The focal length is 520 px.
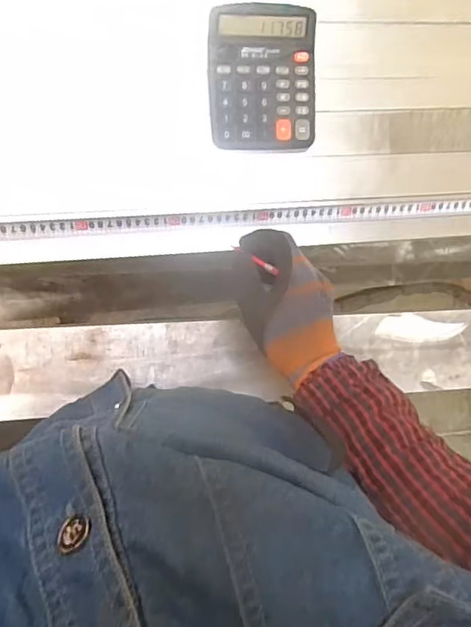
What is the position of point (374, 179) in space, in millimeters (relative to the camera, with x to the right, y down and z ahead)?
(168, -162, 631)

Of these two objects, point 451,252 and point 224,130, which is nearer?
point 224,130

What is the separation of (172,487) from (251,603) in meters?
0.059

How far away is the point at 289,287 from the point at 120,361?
0.216 m

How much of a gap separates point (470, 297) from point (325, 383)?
3.724 ft

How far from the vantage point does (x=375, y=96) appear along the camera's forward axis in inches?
24.39

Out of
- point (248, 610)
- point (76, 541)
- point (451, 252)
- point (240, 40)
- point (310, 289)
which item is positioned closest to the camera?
point (248, 610)

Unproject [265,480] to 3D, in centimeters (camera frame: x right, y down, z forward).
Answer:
(1.4, 7.6, 23.9)

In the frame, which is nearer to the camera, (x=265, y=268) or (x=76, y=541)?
(x=76, y=541)

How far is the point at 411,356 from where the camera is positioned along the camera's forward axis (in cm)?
64.0

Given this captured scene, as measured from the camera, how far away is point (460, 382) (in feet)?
2.147

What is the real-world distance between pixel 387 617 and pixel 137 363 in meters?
0.432

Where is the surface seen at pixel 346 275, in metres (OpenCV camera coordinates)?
(0.198, -0.068, 0.933)

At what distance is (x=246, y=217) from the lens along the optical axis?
1.935 feet

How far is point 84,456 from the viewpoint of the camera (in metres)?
0.257

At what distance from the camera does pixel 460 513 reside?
15.75 inches

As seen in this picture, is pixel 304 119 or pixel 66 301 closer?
pixel 304 119

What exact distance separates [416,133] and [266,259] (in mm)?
268

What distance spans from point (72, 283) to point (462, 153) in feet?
1.986

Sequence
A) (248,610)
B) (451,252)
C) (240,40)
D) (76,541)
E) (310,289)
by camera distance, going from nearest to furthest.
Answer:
(248,610) < (76,541) < (310,289) < (240,40) < (451,252)

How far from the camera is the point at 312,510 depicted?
23.0cm

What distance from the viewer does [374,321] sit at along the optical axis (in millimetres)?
631

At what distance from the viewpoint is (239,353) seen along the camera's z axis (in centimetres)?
62.1
